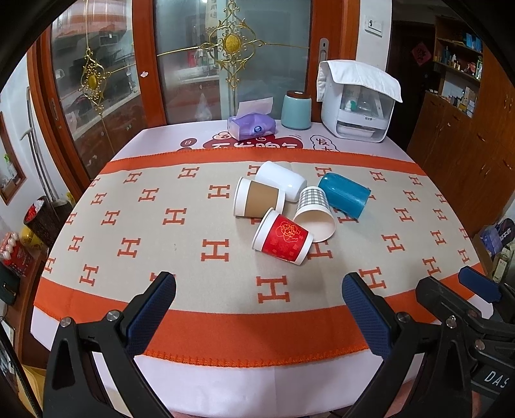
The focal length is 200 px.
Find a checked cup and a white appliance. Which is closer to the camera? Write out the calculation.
Checked cup: pixel (315, 211), depth ≈ 29.9 cm
White appliance: pixel (357, 103), depth ≈ 54.8 cm
Comparison: 29.9 < 54.8
Answer: checked cup
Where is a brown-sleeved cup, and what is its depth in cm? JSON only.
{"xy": [259, 202], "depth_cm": 33.7}
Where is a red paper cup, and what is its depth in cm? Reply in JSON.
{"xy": [283, 240], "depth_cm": 27.7}
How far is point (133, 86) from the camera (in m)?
1.338
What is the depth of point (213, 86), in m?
0.664
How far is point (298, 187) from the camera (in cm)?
37.0
